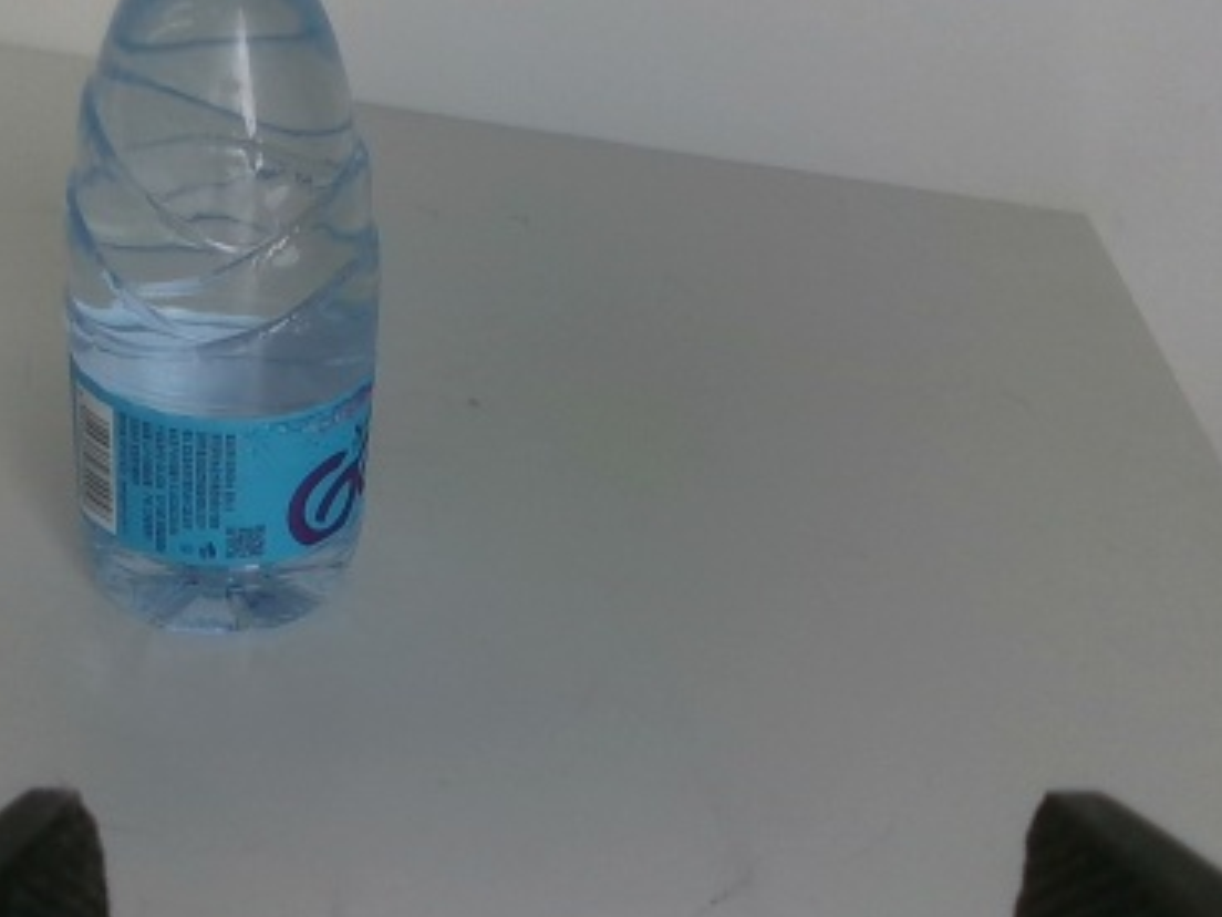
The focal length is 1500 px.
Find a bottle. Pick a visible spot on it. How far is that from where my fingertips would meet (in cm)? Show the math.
Where the fingertips would meet: at (562, 901), depth ≈ 11.9 cm
Bottle: at (220, 290), depth ≈ 29.7 cm
Forward = object depth - fingertip depth = 29.7 - 11.9 = 17.8 cm
Right of the fingertips ≈ -5.7 cm
Down from the fingertips ≈ -7.3 cm
Distance = √(forward² + right² + down²) = √(17.8² + (-5.7)² + (-7.3)²) = 20.1 cm
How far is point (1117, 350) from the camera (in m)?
0.55
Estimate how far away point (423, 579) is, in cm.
37.6
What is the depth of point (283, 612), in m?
0.35
